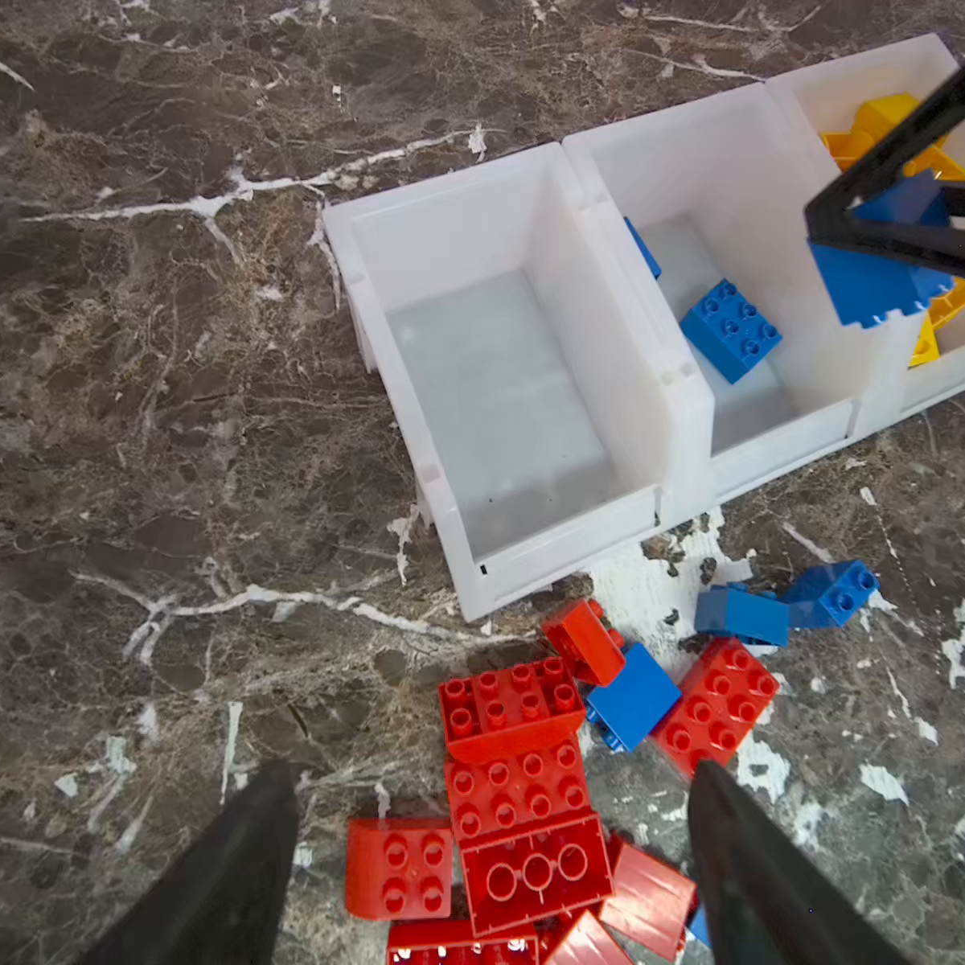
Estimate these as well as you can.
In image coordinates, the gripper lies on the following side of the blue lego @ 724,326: left.
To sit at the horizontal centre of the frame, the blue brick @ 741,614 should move left.
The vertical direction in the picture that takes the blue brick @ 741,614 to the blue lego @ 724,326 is up.
